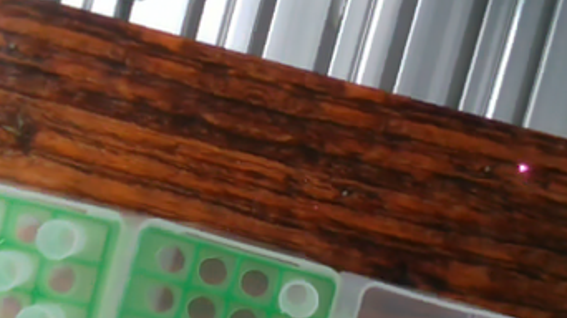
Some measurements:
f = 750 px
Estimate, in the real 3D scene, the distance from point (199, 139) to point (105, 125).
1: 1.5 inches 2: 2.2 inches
2
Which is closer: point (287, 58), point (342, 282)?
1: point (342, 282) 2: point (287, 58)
1
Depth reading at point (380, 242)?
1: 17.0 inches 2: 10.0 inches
1
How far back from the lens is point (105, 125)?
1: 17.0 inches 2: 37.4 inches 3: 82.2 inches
1
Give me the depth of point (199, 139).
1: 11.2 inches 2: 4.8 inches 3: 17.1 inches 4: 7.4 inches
3
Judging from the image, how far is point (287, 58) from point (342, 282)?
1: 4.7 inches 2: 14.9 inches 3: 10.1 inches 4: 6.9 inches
4
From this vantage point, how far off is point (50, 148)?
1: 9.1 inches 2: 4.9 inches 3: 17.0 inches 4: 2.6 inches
3
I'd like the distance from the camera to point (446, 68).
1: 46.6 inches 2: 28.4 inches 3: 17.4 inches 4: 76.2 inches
3
